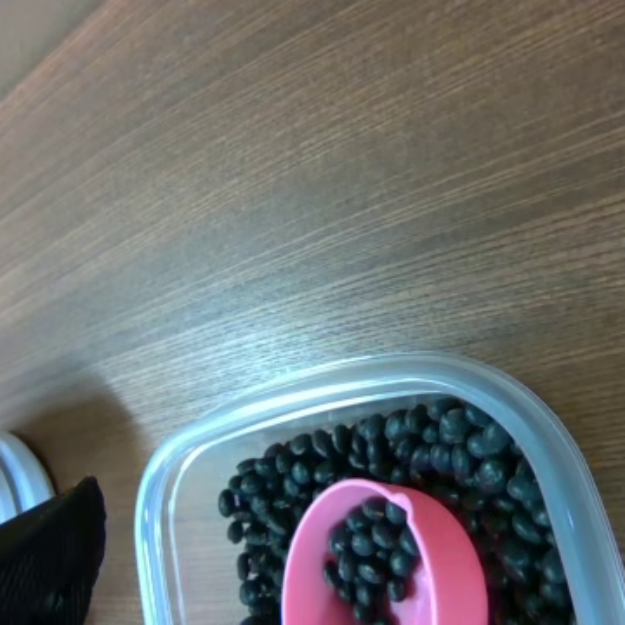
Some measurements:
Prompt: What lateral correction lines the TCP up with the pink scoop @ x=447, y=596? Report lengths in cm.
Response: Right 1.9 cm

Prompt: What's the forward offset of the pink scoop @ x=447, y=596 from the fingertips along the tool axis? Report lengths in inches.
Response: ~1.5 in

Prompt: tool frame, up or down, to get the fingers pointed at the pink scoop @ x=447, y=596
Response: Down

